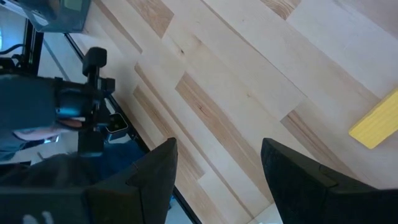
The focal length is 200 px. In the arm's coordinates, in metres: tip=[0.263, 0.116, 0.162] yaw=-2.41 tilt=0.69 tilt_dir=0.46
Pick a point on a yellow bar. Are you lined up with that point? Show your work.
Yellow bar: at (376, 127)
Spot straight below the gripper: (298, 108)
Gap right in the image ≈ 0.072 m
Gap up in the image ≈ -0.010 m
Image right, in the arm's axes = (cos(yaw), sin(yaw)) = (cos(-2.41), sin(-2.41)) = (-0.744, -0.668)
Image up, in the arm's axes = (-sin(yaw), cos(yaw)) = (0.668, -0.744)
Move = gap right × image right + gap up × image up = 0.072 × (-0.744, -0.668) + (-0.010) × (0.668, -0.744) = (-0.060, -0.041) m
New position = tip + move = (0.263, 0.116) + (-0.060, -0.041) = (0.203, 0.075) m
Length of the move = √((-0.060)² + (-0.041)²) = 0.073 m
Lined up (within 0.02 m)? 0.073 ≥ 0.02, so no
